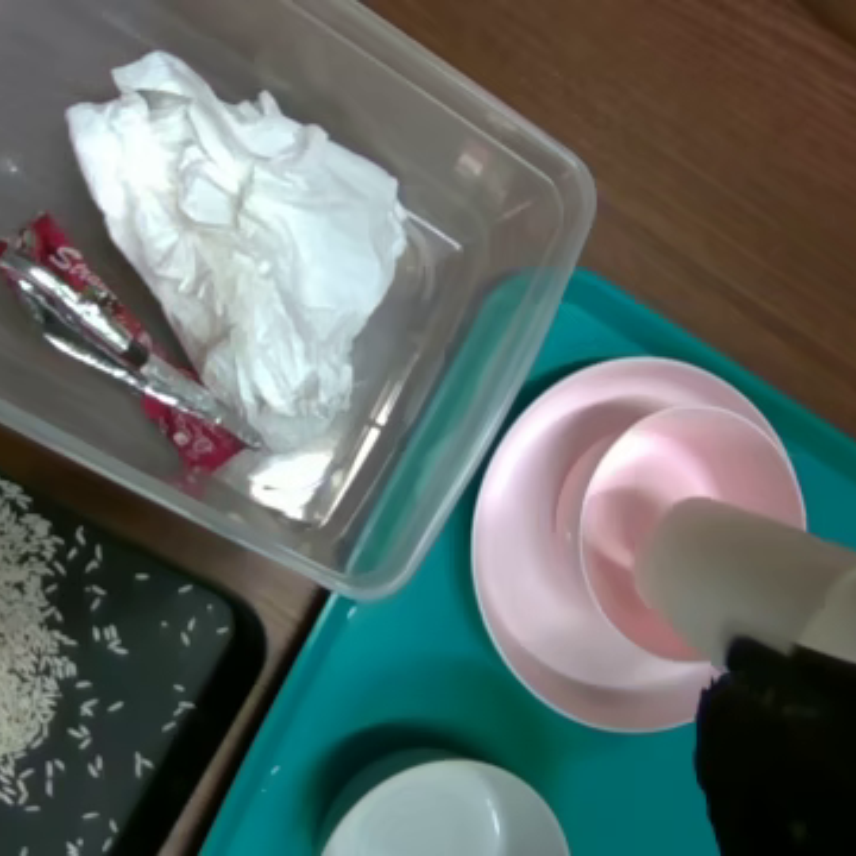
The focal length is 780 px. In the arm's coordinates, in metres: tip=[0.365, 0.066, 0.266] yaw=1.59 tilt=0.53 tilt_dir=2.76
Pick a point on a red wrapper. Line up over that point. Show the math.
Red wrapper: pixel (205, 443)
Going straight down, the gripper lands at: (218, 540)
Offset right in the image ~ 0.000 m
Offset up in the image ~ 0.033 m
Image right, in the arm's axes = (cos(yaw), sin(yaw)) = (cos(1.59), sin(1.59)) = (-0.019, 1.000)
Image up, in the arm's axes = (-sin(yaw), cos(yaw)) = (-1.000, -0.019)
Move = offset right * image right + offset up * image up = 0.000 * (-0.019, 1.000) + 0.033 * (-1.000, -0.019) = (-0.033, -0.001) m
New position = tip + move = (0.365, 0.066) + (-0.033, -0.001) = (0.332, 0.065) m
Distance to move = sqrt((-0.033)**2 + (-0.001)**2) = 0.033 m
Lined up before the move (within 0.02 m)? 0.033 >= 0.02, so no
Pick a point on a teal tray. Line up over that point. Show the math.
Teal tray: pixel (403, 685)
Going straight down, the gripper lands at: (218, 540)
Offset right in the image ~ 0.097 m
Offset up in the image ~ -0.084 m
Image right, in the arm's axes = (cos(yaw), sin(yaw)) = (cos(1.59), sin(1.59)) = (-0.019, 1.000)
Image up, in the arm's axes = (-sin(yaw), cos(yaw)) = (-1.000, -0.019)
Move = offset right * image right + offset up * image up = 0.097 * (-0.019, 1.000) + (-0.084) * (-1.000, -0.019) = (0.082, 0.099) m
New position = tip + move = (0.365, 0.066) + (0.082, 0.099) = (0.447, 0.165) m
Distance to move = sqrt(0.082**2 + 0.099**2) = 0.129 m
Lined up before the move (within 0.02 m)? 0.129 >= 0.02, so no
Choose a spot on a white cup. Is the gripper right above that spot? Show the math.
White cup: pixel (740, 578)
Going straight down, the gripper lands at: (218, 540)
Offset right in the image ~ 0.208 m
Offset up in the image ~ -0.019 m
Image right, in the arm's axes = (cos(yaw), sin(yaw)) = (cos(1.59), sin(1.59)) = (-0.019, 1.000)
Image up, in the arm's axes = (-sin(yaw), cos(yaw)) = (-1.000, -0.019)
Move = offset right * image right + offset up * image up = 0.208 * (-0.019, 1.000) + (-0.019) * (-1.000, -0.019) = (0.015, 0.208) m
New position = tip + move = (0.365, 0.066) + (0.015, 0.208) = (0.380, 0.274) m
Distance to move = sqrt(0.015**2 + 0.208**2) = 0.209 m
Lined up (within 0.02 m)? 0.209 >= 0.02, so no
